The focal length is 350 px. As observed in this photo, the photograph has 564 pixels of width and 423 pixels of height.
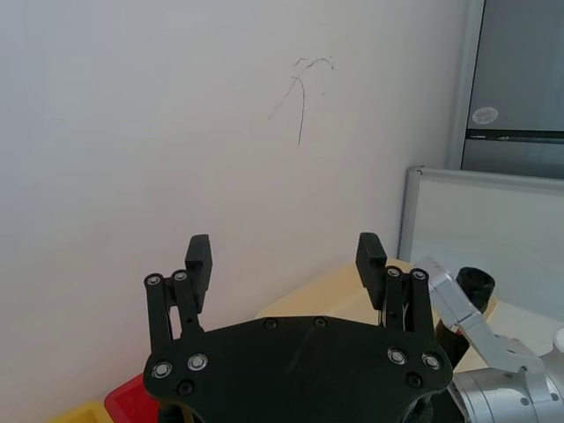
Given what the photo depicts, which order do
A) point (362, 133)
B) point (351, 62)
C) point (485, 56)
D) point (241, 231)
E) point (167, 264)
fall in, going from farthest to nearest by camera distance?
point (485, 56)
point (362, 133)
point (351, 62)
point (241, 231)
point (167, 264)

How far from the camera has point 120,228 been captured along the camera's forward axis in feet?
1.334

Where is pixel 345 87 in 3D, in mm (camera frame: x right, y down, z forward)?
(121, -246, 666)

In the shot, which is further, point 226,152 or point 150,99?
point 226,152

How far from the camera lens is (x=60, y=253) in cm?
36.7

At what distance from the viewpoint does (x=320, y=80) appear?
2.003 ft

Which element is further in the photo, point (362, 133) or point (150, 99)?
point (362, 133)

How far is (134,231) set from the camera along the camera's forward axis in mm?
419

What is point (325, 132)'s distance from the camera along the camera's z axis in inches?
25.48

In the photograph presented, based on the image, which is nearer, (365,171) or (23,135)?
(23,135)

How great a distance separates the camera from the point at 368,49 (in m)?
0.697

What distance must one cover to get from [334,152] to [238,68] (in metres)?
0.266

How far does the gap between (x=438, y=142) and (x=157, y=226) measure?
0.888 meters

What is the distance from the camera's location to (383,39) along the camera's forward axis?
72.7cm

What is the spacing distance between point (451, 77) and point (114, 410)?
1.116 metres

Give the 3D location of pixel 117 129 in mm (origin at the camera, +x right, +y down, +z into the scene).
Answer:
(-183, -95, 384)

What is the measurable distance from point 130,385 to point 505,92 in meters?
1.122

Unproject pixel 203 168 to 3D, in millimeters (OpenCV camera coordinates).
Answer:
(-108, -63, 472)

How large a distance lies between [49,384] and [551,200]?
922 mm

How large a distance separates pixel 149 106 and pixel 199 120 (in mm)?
69

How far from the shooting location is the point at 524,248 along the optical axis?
0.773 metres

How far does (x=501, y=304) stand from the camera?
67.2cm

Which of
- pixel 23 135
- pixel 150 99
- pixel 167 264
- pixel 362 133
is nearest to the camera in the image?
pixel 23 135
